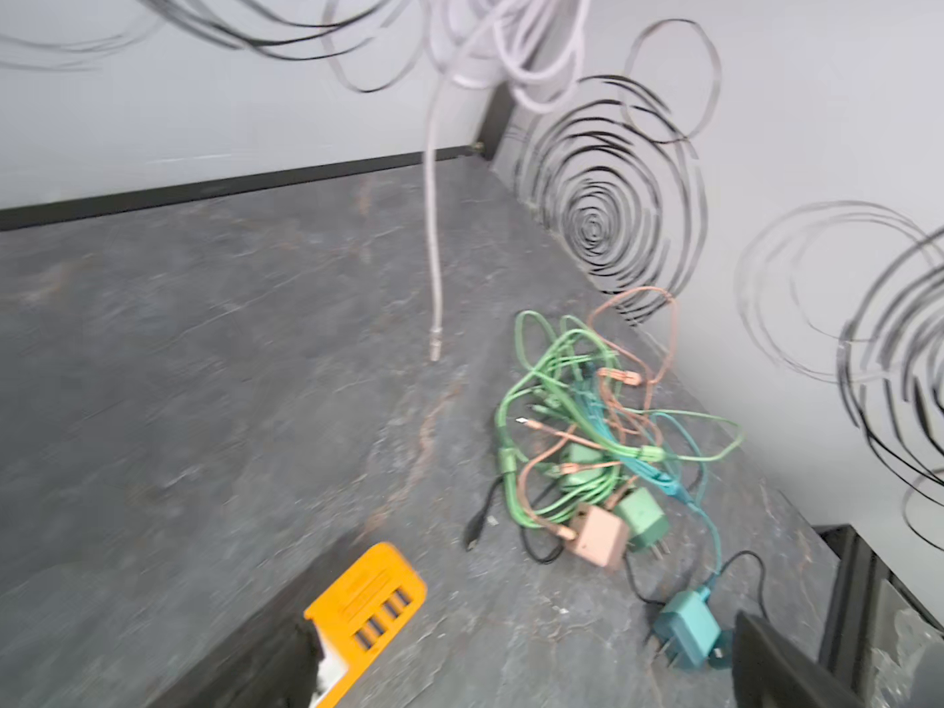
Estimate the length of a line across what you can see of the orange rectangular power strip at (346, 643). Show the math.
Physical size ≈ 4.9 cm
Opposite edges: (307, 609), (370, 663)
Size in pixels = √((370 - 307)² + (663 - 609)²) = 83 px
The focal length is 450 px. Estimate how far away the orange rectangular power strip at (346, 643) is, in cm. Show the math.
Distance = focal length · physical size / size in pixels = 450 · 4.9 / 83 = 26.6 cm
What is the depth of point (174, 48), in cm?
36.2
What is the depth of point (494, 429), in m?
0.427
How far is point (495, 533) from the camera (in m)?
0.375
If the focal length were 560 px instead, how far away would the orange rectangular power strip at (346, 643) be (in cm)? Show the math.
Distance = focal length · physical size / size in pixels = 560 · 4.9 / 83 = 33.1 cm
